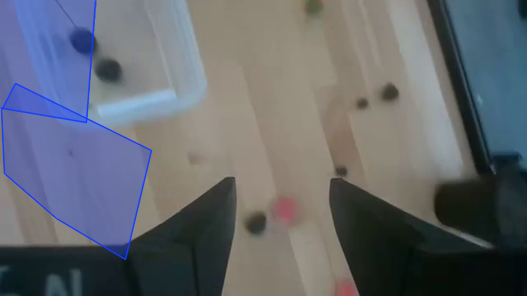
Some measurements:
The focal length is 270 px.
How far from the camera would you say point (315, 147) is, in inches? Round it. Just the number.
14
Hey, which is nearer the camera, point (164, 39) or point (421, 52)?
point (164, 39)
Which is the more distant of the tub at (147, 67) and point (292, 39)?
point (292, 39)
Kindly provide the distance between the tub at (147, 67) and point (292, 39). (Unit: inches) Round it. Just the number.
7
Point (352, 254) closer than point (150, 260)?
No
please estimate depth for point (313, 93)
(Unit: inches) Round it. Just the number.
14
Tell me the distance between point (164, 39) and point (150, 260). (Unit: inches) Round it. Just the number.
12
